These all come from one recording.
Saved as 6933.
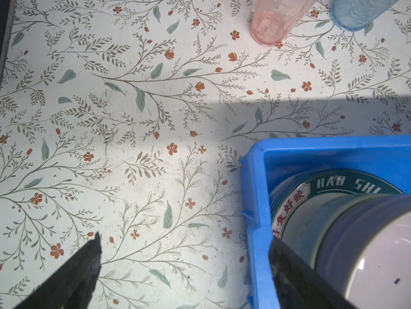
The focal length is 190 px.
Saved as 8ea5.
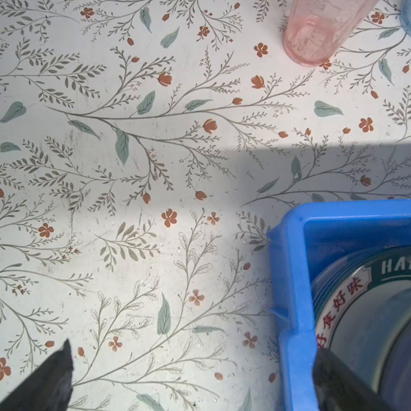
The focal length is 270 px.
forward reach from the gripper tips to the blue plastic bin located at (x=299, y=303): 2.5 in
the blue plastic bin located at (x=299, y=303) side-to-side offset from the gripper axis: 2.7 in right
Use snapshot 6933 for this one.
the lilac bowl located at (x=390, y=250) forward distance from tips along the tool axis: 1.8 in
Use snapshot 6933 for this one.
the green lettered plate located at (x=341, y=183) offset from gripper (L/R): 7.7 in right
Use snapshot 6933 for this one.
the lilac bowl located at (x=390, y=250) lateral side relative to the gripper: right
